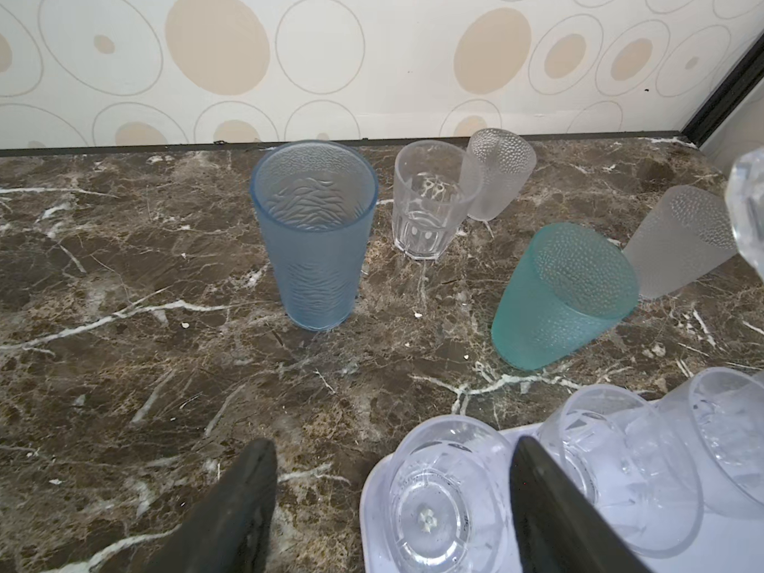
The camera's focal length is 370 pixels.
With respect to the fingertips, the frosted tumbler at (569, 294) shows up on the right side of the frame.
The side of the image the frosted tumbler at (569, 294) must move toward to reach the tall blue tumbler at (315, 186) is the left.
For the frosted tumbler at (569, 294) versus the tall blue tumbler at (315, 186) in the camera frame, the vertical direction is down.
